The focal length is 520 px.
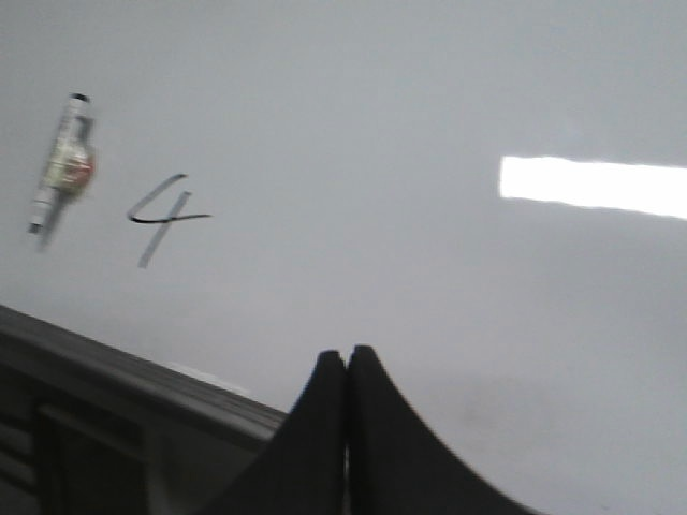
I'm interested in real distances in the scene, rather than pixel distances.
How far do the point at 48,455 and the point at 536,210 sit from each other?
1.689ft

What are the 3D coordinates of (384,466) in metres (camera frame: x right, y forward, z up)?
(0.005, 0.072, -0.030)

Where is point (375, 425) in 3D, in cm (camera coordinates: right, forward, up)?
(0.4, 8.2, -2.8)

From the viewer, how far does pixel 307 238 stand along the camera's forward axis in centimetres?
35.2

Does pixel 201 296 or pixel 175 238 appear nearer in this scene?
pixel 201 296

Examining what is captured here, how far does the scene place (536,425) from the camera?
26.3 cm

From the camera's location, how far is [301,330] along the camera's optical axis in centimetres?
32.8

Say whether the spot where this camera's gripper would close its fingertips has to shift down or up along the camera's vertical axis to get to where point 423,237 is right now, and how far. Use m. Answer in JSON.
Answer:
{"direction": "up", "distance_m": 0.037}

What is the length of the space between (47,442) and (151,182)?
0.296m

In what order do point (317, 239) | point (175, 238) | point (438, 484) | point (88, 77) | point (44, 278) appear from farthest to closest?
point (88, 77) > point (44, 278) > point (175, 238) > point (317, 239) > point (438, 484)

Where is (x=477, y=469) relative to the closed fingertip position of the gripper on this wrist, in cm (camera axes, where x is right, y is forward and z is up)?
(6.4, 14.8, -8.0)

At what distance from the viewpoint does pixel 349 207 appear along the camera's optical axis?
0.349 m

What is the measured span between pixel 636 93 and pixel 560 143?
51mm

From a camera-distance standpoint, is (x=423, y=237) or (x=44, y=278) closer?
(x=423, y=237)

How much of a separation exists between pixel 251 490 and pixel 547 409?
0.765 feet

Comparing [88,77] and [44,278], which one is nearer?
[44,278]

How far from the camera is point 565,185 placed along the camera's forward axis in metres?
0.306

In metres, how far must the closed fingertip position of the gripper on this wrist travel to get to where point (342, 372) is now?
0.018

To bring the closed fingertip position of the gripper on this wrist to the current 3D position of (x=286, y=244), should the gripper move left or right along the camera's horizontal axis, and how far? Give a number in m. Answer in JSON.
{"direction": "left", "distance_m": 0.043}

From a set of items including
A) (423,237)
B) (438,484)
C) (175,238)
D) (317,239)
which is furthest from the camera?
(175,238)

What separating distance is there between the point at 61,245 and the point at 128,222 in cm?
6.4

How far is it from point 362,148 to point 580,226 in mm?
150

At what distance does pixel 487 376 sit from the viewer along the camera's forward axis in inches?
11.01

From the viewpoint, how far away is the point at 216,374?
0.336 m

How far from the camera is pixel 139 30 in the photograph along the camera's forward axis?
0.507 meters

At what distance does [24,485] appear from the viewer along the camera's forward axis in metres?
0.551

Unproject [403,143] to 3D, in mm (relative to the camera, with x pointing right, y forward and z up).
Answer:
(37, 354, 70)
